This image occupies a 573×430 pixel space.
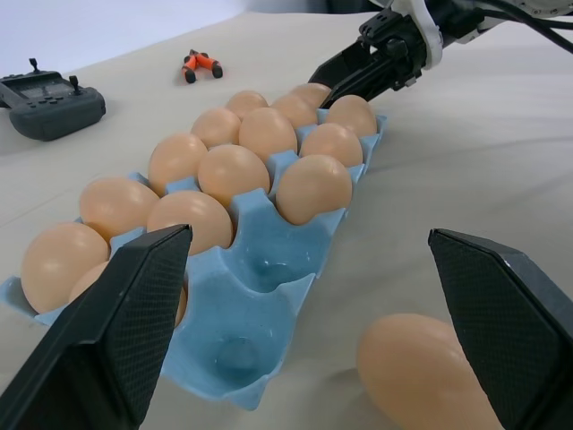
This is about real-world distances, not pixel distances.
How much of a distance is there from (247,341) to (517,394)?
4.17 inches

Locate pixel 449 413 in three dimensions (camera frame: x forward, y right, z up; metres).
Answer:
(0.106, 0.050, -0.060)

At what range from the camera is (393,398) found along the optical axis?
115mm

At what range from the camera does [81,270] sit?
0.534ft

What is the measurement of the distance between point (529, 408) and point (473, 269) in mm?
28

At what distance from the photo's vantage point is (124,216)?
18.3cm

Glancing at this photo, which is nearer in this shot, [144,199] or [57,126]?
[144,199]

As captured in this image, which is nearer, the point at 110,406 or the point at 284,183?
the point at 110,406

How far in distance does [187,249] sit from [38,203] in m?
0.256

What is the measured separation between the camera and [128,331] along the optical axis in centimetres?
6.3

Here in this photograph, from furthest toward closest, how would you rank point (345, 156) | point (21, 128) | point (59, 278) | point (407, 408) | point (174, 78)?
1. point (174, 78)
2. point (21, 128)
3. point (345, 156)
4. point (59, 278)
5. point (407, 408)

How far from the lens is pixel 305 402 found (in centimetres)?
13.9

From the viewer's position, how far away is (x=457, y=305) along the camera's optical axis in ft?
0.289

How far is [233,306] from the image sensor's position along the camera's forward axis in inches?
6.00

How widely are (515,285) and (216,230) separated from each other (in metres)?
0.130

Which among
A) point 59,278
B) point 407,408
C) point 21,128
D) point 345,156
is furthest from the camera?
point 21,128

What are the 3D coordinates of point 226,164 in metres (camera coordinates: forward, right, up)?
(0.198, -0.033, 0.030)

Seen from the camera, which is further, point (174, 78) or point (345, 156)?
point (174, 78)

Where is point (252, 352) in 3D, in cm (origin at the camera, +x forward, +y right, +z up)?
(14.8, -1.4, -5.7)

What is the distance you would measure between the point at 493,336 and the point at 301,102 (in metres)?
0.221

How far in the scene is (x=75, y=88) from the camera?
1.361 ft

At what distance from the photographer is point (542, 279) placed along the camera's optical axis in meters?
0.067

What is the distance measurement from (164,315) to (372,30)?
0.278 metres
